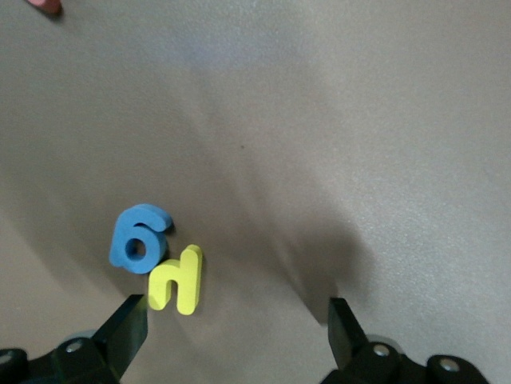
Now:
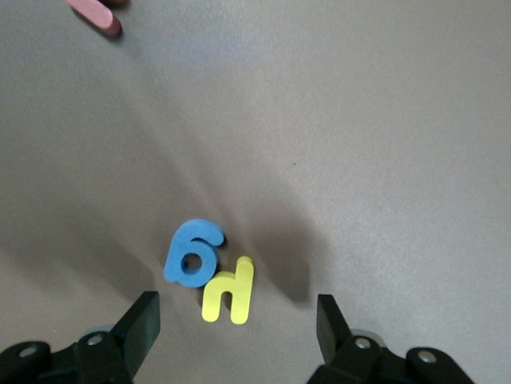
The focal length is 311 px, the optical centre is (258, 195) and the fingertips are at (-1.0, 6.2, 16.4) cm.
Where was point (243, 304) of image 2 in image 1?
[190, 294]
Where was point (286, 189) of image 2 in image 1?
[238, 178]
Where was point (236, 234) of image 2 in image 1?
[186, 221]
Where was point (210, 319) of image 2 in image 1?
[157, 308]
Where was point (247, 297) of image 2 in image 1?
[193, 287]
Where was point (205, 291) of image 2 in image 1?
[150, 278]
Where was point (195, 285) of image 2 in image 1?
[140, 271]
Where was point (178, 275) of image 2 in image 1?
[123, 260]
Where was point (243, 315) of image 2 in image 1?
[189, 306]
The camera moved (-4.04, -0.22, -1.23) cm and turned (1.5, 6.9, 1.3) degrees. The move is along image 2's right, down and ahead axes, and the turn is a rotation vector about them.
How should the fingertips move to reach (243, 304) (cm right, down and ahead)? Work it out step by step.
In image 1: (190, 294)
Lens distortion: small
Corrected for the turn = (190, 294) rotated by (-1.5, -6.9, -1.3) degrees = (151, 309)
Disparity in x = 151 - 243 = -92 px
Pixels from centre = 151 - 258 = -107 px
Depth = (focal length * move right - pixels from centre * move ahead) / disparity = (311 * (-4.04) - (-107) * (-1.23)) / (-92) = (-1256.44 - 131.61) / (-92) = -1388.05 / (-92) = 15.1 cm
Right of the camera = (x - centre x) * depth / focal length = (243 - 258) * 15.1 / 311 = -0.7 cm
Down from the camera = (y - centre y) * depth / focal length = (304 - 195) * 15.1 / 311 = 5.3 cm
From the fingertips = (right, down, depth) - fingertips = (-0.7, 5.3, 15.1) - (-1.0, 6.2, 16.4) = (0.3, -0.9, -1.3) cm
Would the fingertips close on that exact spot? maybe
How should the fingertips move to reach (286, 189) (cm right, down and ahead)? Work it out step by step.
In image 1: (238, 178)
Lens distortion: small
Corrected for the turn = (238, 178) rotated by (-1.5, -6.9, -1.3) degrees = (200, 187)
Disparity in x = 200 - 286 = -86 px
Pixels from centre = 200 - 258 = -58 px
Depth = (focal length * move right - pixels from centre * move ahead) / disparity = (311 * (-4.04) - (-58) * (-1.23)) / (-86) = (-1256.44 - 71.34) / (-86) = -1327.78 / (-86) = 15.4 cm
Right of the camera = (x - centre x) * depth / focal length = (286 - 258) * 15.4 / 311 = 1.4 cm
Down from the camera = (y - centre y) * depth / focal length = (189 - 195) * 15.4 / 311 = -0.3 cm
From the fingertips = (right, down, depth) - fingertips = (1.4, -0.3, 15.4) - (-1.0, 6.2, 16.4) = (2.4, -6.5, -1.0) cm
Would the fingertips close on that exact spot? no
